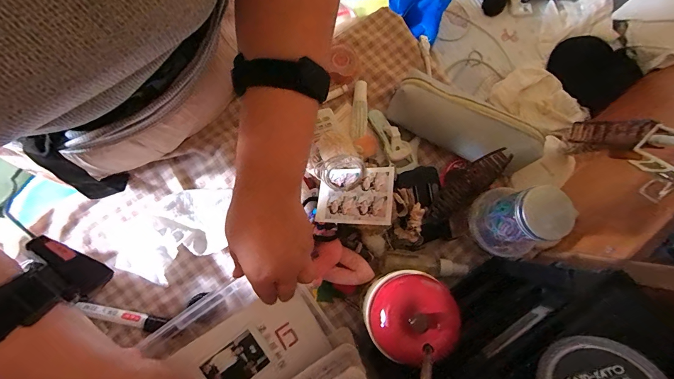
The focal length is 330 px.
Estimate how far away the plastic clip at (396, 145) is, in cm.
45.1
